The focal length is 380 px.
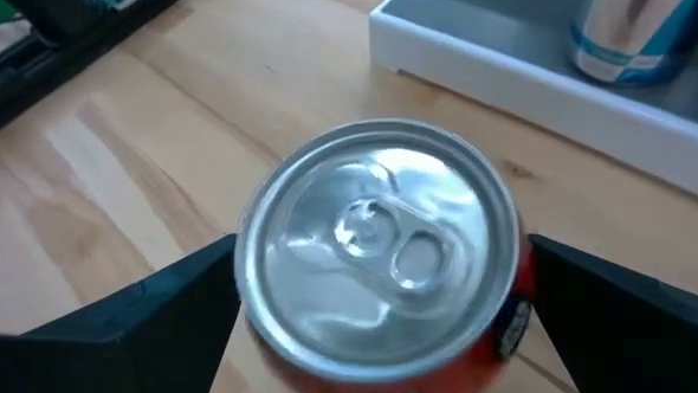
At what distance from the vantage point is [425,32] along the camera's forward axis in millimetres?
229

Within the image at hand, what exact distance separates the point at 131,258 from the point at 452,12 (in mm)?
247

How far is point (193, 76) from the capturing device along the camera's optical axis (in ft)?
1.04

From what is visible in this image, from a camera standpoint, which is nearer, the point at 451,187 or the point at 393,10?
the point at 451,187

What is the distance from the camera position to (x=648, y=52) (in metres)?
0.16

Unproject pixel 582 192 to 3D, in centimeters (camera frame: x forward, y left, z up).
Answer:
(19.7, -12.1, 0.2)

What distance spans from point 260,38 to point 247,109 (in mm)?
82

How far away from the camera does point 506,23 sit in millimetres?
218

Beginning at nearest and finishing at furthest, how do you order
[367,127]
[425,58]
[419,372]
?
[419,372] < [367,127] < [425,58]

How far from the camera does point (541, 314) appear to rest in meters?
0.10

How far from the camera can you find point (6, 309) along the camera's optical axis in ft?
0.78

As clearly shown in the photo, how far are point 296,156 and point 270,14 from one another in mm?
300

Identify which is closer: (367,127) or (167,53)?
(367,127)

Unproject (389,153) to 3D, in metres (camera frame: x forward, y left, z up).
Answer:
(0.086, -0.009, 0.010)

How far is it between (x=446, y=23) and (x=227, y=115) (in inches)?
6.47

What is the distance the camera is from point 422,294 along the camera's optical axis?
0.07 metres

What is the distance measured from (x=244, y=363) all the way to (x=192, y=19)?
0.32 m

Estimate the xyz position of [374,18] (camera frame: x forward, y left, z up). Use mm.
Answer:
(248, -17, 115)

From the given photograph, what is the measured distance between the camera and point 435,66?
23.8cm

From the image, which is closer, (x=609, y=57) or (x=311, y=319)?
(x=311, y=319)

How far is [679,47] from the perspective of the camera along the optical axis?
0.518 ft

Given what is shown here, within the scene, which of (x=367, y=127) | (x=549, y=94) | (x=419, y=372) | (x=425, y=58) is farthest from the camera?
(x=425, y=58)

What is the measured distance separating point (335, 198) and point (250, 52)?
0.901ft
